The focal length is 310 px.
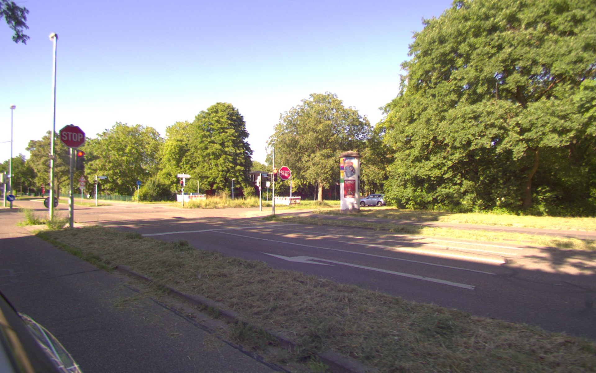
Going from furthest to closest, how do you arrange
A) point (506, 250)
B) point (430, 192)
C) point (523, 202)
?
point (430, 192)
point (523, 202)
point (506, 250)

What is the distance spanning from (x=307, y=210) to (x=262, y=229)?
38.4 ft

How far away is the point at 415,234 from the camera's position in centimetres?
1231

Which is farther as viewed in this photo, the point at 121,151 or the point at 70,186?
the point at 70,186

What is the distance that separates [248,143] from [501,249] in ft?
176

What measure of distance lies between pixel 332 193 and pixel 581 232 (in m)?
60.5

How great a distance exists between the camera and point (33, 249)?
8.01m

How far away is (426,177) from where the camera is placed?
2505 centimetres

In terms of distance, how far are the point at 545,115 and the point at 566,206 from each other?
9.49 meters

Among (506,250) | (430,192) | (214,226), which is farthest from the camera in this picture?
(430,192)

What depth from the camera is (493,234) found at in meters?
11.3

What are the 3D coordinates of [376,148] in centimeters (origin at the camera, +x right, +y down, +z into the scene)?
(962, -416, 3600)

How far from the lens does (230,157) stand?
5393 cm

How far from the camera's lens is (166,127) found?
7670 cm

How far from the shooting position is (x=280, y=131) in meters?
30.0

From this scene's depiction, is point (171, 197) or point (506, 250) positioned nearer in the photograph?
point (506, 250)

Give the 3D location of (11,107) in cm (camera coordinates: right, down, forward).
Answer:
(-2423, -652, 2662)

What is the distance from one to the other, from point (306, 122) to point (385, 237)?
18545mm

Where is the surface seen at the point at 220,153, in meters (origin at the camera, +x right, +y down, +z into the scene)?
(-12.62, -5.37, 53.58)

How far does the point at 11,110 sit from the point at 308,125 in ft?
85.1

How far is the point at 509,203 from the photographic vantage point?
19159mm

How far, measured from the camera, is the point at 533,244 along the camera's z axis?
9682 mm

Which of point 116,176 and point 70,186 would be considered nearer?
point 116,176
